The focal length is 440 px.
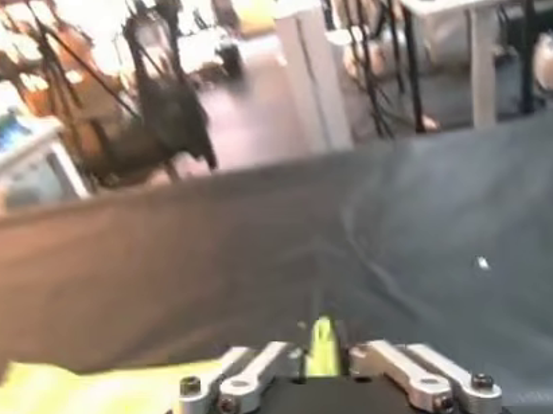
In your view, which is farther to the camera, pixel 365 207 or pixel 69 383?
pixel 365 207

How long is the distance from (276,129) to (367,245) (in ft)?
9.444

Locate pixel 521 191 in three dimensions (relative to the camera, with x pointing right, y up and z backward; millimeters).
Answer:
(191, 12, -336)

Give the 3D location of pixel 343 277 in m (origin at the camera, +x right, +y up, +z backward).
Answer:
(0.047, -0.050, -0.307)

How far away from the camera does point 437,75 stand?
309.3 cm

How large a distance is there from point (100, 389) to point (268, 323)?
11.2 centimetres

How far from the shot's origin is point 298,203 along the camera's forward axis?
41.7cm

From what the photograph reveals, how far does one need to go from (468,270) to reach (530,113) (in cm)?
207.0

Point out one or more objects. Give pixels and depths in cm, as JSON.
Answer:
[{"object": "shirt", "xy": [16, 409], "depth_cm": 27.5}]

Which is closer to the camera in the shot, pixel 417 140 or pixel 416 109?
pixel 417 140

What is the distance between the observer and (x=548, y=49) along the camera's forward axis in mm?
2356

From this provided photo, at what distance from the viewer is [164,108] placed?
1906 millimetres

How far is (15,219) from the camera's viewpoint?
58.3 cm

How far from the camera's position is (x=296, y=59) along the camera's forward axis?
1053 millimetres

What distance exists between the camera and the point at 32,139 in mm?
1114

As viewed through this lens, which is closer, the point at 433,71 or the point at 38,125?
the point at 38,125

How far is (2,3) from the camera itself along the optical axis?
4530mm

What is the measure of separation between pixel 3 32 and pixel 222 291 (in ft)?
17.443
